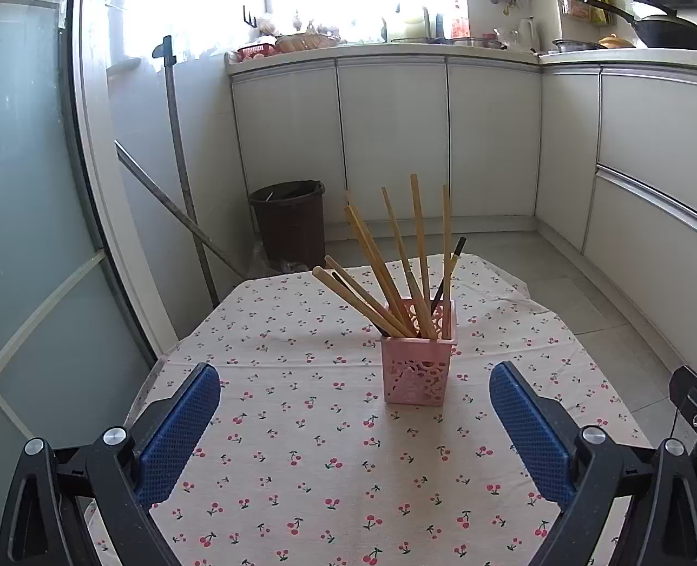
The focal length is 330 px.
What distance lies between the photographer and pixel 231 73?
1008 mm

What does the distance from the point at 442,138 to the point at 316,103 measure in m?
0.48

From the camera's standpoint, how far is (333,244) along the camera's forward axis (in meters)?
1.38

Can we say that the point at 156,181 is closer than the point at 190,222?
No

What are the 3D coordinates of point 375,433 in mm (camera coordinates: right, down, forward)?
(28, 161, 330)

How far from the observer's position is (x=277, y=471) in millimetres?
295

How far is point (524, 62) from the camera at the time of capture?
0.94m

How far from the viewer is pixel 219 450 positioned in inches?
12.49

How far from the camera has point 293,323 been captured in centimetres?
50.2

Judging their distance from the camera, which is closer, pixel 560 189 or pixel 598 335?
pixel 598 335

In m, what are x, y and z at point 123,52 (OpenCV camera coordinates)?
(-0.477, -0.475, 0.450)

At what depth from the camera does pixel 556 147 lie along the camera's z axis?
1.01 meters

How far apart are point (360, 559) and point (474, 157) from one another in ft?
4.25

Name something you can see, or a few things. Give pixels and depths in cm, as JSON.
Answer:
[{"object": "worktop", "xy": [303, 489], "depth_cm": 27.7}]

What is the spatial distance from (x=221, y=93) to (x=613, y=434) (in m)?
1.33

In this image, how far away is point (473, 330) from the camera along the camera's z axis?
1.455 feet

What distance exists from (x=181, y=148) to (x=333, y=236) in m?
0.83

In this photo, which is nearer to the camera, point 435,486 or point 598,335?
point 435,486
